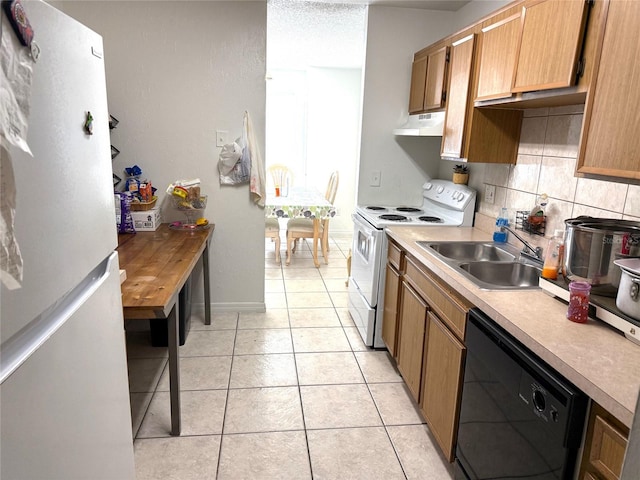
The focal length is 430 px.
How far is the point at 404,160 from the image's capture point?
10.7 feet

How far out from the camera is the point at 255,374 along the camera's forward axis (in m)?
2.57

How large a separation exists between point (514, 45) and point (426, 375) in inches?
60.0

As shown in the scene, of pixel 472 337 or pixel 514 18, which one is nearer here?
pixel 472 337

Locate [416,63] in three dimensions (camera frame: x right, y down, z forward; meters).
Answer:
(0.67, -1.23, 3.01)

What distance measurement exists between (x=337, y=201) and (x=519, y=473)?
503 cm

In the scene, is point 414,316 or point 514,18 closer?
point 514,18

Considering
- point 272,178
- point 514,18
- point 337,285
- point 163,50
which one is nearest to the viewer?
point 514,18

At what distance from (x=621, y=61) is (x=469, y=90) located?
1.07 m

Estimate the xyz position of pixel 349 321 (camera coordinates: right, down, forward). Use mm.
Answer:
(230, 636, 3375)

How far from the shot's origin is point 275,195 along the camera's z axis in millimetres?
4727

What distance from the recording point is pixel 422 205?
333 cm

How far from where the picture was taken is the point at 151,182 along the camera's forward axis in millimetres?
3148

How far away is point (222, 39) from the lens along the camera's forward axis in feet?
9.77

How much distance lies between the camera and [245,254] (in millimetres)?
3361

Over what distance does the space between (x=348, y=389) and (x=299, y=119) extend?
4523mm

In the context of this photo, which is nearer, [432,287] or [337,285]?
[432,287]

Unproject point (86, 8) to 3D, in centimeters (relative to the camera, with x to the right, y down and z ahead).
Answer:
(-154, -153, 285)

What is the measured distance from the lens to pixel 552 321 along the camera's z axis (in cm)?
133

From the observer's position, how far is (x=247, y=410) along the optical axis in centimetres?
223

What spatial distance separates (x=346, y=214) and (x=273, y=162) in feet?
4.28

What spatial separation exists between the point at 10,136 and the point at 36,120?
11 centimetres

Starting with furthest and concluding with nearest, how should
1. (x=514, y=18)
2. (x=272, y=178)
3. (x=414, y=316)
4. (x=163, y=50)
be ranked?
(x=272, y=178), (x=163, y=50), (x=414, y=316), (x=514, y=18)
